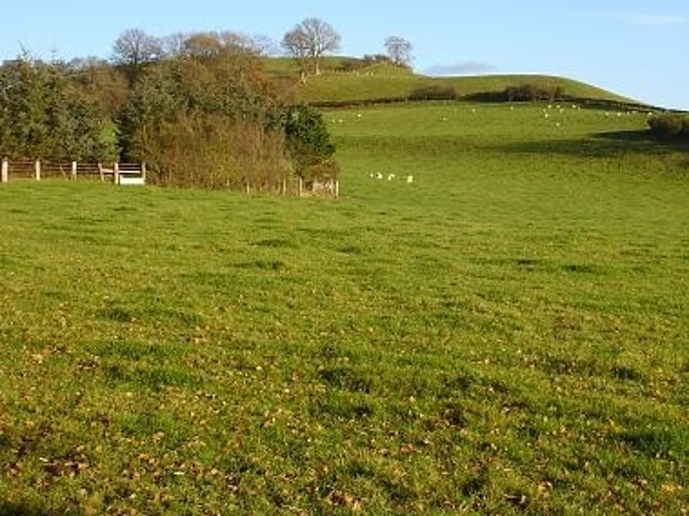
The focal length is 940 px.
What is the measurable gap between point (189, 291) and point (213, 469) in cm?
880

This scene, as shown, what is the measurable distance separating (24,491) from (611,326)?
10.6m

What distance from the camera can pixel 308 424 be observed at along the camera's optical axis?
1032 centimetres

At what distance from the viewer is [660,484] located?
904cm

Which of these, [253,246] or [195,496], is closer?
[195,496]

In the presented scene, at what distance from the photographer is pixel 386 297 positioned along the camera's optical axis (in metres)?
17.9

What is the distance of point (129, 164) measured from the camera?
5410cm

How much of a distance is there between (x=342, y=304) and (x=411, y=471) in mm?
7924

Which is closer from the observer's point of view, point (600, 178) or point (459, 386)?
point (459, 386)

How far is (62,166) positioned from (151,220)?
24.5 m

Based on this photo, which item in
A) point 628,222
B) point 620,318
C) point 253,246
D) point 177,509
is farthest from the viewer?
point 628,222

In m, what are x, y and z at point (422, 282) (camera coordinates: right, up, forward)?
(1.66, -0.52, 19.93)

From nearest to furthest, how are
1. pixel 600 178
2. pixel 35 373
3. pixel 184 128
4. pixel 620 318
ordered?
pixel 35 373, pixel 620 318, pixel 184 128, pixel 600 178

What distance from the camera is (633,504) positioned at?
337 inches

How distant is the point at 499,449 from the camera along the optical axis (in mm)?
9834

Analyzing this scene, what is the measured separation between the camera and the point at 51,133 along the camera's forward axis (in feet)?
173

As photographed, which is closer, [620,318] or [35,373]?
[35,373]

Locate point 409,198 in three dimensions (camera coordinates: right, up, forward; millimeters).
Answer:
(3869, 3487, 55291)

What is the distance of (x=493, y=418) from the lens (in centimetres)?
1073

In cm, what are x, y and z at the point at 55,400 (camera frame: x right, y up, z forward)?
(-313, -154, 1068)

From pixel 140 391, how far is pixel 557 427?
4.78 metres

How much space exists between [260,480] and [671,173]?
239 ft

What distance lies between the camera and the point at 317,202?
4562 cm
